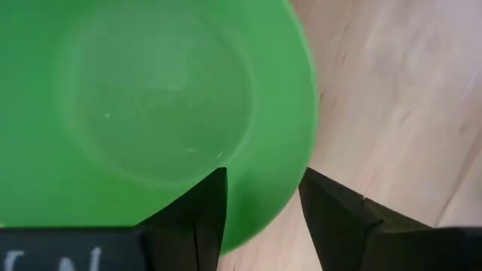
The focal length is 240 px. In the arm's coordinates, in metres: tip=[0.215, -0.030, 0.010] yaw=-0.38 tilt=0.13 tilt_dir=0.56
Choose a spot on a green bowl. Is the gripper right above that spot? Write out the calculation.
Green bowl: pixel (158, 89)
Spot straight below the gripper: (265, 180)
Error right in the picture ≈ -0.050 m
Error up in the picture ≈ 0.040 m
Picture right, in the arm's axes = (cos(yaw), sin(yaw)) = (cos(-0.38), sin(-0.38)) = (0.929, -0.371)
Picture up, in the arm's axes = (-sin(yaw), cos(yaw)) = (0.371, 0.929)
Move = error right · picture right + error up · picture up = -0.050 · (0.929, -0.371) + 0.040 · (0.371, 0.929) = (-0.032, 0.056) m
Goal = tip + move = (0.215, -0.030) + (-0.032, 0.056) = (0.183, 0.026) m
Length of the move = √((-0.032)² + 0.056²) = 0.064 m
Lined up (within 0.02 m)? 0.064 ≥ 0.02, so no
